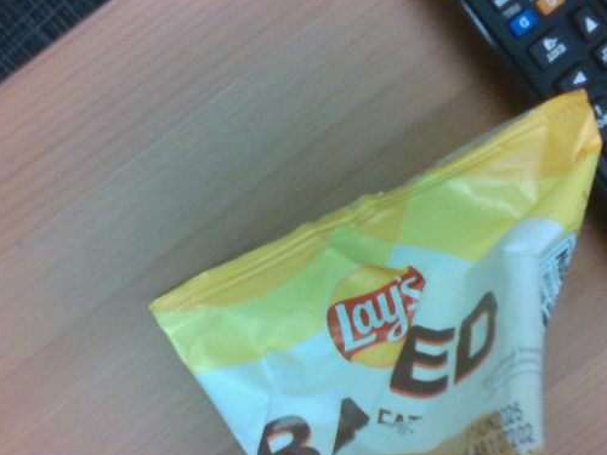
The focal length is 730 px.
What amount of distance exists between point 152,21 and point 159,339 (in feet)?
0.30

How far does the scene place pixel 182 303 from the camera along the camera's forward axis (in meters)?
0.20

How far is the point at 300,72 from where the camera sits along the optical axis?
213 millimetres

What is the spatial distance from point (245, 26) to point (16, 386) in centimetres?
12.1

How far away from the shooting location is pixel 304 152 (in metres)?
0.21

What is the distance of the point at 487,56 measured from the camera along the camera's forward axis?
0.705 ft

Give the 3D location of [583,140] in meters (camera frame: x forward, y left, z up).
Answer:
(0.177, -0.066, 0.021)

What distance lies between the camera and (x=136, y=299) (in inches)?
8.26

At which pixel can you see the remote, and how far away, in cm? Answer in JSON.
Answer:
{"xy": [578, 57], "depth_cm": 19.5}

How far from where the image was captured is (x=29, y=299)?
20.9 cm

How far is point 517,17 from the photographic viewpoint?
19.4cm

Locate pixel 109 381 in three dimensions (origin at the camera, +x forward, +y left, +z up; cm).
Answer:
(20.6, 5.4, -4.3)

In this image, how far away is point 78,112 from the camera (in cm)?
21.0

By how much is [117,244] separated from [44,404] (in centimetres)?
4.9

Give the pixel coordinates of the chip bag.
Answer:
(408,362)

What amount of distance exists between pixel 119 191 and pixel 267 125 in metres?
0.05
